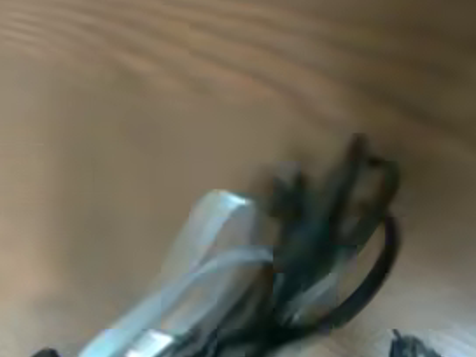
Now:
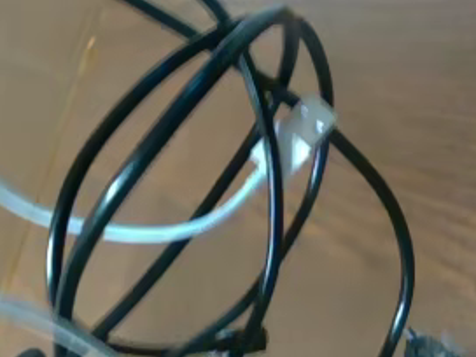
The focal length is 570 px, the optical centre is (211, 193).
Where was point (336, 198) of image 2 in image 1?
[162, 19]
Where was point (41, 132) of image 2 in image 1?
out of view
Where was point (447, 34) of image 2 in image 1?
out of view
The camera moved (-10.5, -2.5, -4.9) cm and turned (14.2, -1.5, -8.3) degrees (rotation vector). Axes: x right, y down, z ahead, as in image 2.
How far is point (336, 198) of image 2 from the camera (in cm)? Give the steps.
Match in image 1: (162, 19)
Lens distortion: small
Without the rotation = (162, 19) rotated by (-14.2, 1.5, 8.3) degrees = (193, 161)
Parallax in x = 193 - 336 = -143 px
Pixels from centre = 193 - 211 = -18 px
Depth = (focal length · move right - pixels from centre · move ahead) / parallax = (570 · (-10.5) - (-18) · (-4.9)) / (-143) = (-5985 - 88.2) / (-143) = -6073.2 / (-143) = 42.5 cm
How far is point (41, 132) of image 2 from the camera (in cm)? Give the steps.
Match in image 1: out of view, so can't triangulate
Depth ≈ 93.1 cm
